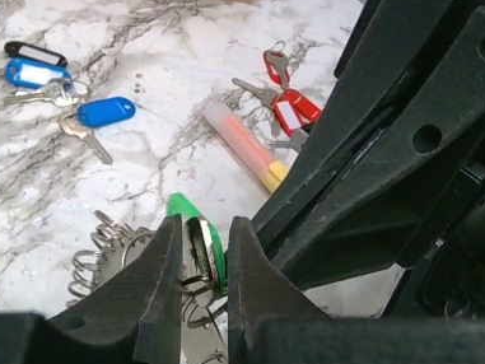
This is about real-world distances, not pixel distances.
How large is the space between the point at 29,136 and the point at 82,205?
0.066 m

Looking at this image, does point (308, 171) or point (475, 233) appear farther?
point (475, 233)

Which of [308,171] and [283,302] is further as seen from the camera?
[308,171]

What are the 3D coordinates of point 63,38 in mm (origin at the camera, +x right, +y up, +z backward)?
(-151, 122, -415)

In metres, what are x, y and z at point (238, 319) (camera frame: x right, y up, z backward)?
(-0.001, -0.021, -0.077)

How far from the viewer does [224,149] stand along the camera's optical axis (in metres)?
0.411

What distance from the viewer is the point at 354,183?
15.9 centimetres

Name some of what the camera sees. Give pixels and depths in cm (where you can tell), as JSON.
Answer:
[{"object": "keyring", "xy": [103, 251]}, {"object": "small tube", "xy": [247, 140], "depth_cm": 40.7}]

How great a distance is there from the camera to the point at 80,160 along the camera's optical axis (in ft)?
1.154

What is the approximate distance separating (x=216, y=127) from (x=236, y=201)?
69 millimetres

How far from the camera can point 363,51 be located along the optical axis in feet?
0.541

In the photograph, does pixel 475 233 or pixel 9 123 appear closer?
pixel 9 123

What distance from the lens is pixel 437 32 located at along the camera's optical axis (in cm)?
15.6

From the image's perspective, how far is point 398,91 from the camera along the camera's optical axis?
163 mm

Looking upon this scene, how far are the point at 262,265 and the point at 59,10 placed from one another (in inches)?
15.98

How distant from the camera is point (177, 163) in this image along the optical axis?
0.384 metres

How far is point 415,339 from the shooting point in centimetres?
3.3

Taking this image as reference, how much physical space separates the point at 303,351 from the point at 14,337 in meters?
0.022
